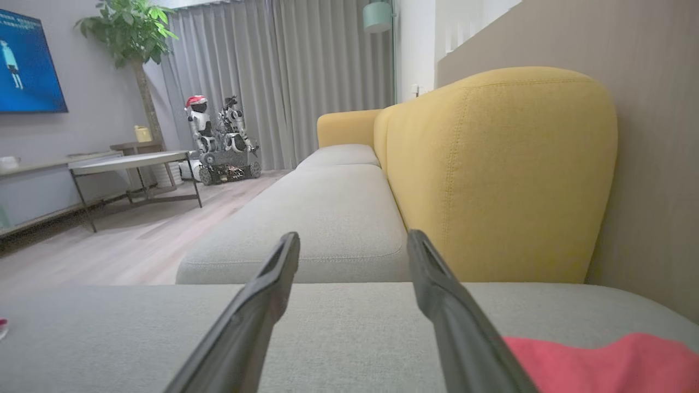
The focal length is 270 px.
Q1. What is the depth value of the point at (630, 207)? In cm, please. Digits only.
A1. 42.8

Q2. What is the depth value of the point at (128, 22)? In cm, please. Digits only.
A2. 245.0

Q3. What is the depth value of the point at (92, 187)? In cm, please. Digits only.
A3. 211.2

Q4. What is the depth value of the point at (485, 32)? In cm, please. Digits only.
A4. 93.7

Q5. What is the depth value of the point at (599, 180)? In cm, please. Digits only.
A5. 43.0

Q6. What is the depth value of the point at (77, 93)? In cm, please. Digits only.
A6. 227.7

